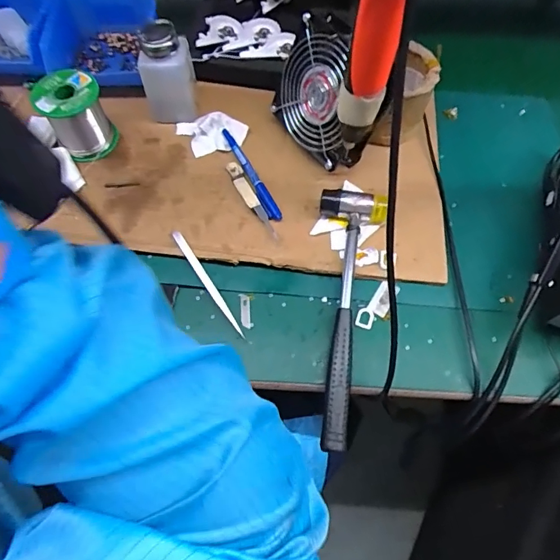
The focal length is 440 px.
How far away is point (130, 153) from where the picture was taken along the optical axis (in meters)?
0.51

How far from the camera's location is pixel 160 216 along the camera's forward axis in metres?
0.47

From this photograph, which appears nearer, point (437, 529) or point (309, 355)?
point (309, 355)

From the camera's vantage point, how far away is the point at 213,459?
0.18 m

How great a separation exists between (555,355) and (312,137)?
332 millimetres

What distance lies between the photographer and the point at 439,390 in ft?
1.37

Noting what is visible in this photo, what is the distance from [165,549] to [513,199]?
19.71 inches

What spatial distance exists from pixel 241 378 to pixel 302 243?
26.3cm

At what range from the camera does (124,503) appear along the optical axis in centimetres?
17.7

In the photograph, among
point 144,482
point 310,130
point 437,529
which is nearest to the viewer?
point 144,482

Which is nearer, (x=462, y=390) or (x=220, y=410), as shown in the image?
(x=220, y=410)

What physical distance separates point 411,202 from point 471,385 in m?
0.19

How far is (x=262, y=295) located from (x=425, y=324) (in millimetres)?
167

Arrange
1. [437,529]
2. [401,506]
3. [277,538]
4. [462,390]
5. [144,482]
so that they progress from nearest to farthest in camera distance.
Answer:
[144,482] → [277,538] → [462,390] → [437,529] → [401,506]

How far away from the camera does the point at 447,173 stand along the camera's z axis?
1.690 feet

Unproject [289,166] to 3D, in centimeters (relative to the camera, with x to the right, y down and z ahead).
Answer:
(1.1, -13.3, 51.8)

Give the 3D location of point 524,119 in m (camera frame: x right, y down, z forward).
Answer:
(0.307, -0.201, 0.553)

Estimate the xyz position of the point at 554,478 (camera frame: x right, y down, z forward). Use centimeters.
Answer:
(36.1, 26.1, 58.0)

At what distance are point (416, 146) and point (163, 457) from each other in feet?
1.61

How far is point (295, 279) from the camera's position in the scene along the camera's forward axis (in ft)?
1.51

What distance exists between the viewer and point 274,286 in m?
0.46

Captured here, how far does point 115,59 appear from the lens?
22.47 inches

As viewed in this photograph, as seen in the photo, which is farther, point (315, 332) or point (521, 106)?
point (521, 106)
